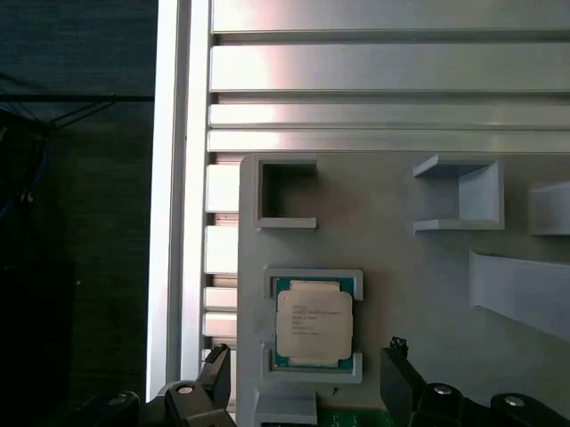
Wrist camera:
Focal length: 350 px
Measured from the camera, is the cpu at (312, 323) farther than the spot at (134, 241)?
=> nope
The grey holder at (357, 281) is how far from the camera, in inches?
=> 8.0
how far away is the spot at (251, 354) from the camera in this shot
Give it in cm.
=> 21.8
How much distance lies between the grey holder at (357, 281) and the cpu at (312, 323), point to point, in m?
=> 0.035
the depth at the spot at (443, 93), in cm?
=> 22.3
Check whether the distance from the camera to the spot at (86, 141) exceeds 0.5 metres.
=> yep
